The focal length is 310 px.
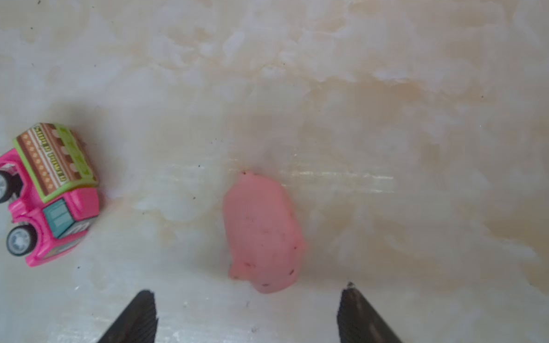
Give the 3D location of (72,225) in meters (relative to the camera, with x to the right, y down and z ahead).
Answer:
(-0.083, 0.020, 0.124)

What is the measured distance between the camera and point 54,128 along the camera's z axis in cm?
12.7

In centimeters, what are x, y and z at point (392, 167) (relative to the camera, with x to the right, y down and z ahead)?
(5.5, -0.3, 15.5)

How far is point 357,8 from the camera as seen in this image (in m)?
0.152

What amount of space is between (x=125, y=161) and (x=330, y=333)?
0.122m

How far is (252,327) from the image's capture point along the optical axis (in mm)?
154

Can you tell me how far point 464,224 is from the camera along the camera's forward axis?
15.8 centimetres

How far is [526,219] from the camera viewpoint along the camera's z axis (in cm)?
15.9

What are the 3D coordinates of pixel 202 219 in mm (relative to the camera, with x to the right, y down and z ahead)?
(-35, 21, 151)

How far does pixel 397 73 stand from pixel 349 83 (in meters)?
0.024

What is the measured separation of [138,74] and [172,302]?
4.12 inches

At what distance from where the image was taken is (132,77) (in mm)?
147

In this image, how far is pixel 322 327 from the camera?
6.13 inches

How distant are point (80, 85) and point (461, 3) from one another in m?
0.194

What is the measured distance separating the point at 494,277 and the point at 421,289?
3.3cm

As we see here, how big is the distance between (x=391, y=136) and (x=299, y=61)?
0.056 metres

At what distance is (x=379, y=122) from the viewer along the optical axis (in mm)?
154

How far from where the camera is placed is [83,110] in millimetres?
146
